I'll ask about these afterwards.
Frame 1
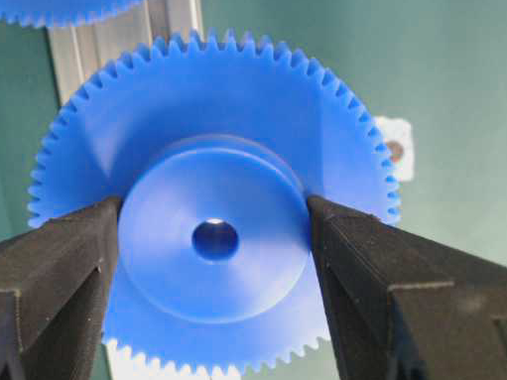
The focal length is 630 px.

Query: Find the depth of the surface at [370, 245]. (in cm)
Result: 12.1
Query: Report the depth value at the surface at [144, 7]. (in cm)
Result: 26.2
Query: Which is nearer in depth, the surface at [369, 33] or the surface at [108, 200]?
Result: surface at [108, 200]
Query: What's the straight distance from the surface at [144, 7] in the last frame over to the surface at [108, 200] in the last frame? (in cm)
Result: 13.1
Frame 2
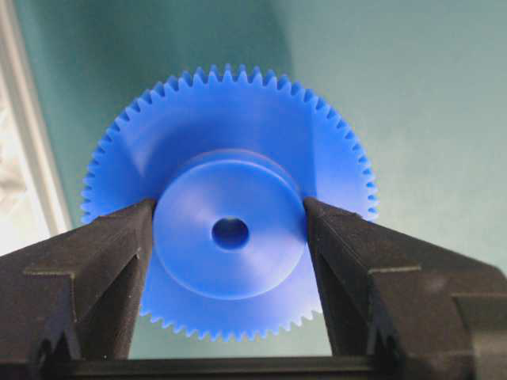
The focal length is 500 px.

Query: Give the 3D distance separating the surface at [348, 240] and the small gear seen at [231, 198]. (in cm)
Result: 4.9
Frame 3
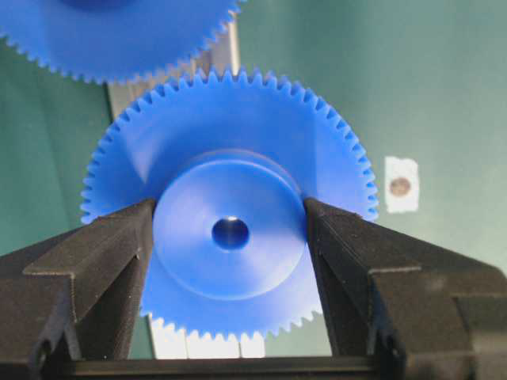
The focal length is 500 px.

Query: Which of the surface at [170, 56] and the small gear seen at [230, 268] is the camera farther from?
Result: surface at [170, 56]
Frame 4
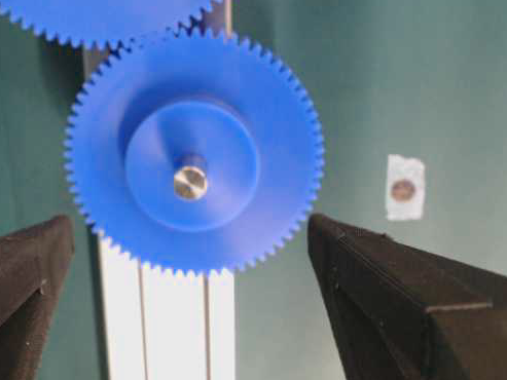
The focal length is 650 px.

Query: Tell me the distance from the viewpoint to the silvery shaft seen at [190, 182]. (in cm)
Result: 22.0
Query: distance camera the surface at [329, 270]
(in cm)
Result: 14.8
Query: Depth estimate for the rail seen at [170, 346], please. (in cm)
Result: 31.9
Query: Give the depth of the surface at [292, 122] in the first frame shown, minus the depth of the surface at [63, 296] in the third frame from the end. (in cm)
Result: 6.9
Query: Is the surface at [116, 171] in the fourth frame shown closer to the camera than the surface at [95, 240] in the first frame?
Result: No.
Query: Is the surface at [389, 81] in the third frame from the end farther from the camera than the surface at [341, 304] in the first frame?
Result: Yes.
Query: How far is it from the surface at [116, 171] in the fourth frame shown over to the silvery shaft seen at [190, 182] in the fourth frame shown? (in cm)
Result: 3.1
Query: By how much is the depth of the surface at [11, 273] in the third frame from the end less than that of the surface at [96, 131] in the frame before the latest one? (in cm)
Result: 17.6
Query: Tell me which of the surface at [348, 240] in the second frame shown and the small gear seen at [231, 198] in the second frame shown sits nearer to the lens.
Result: surface at [348, 240] in the second frame shown
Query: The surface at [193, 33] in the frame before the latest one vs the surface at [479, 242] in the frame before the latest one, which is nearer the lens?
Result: surface at [193, 33] in the frame before the latest one
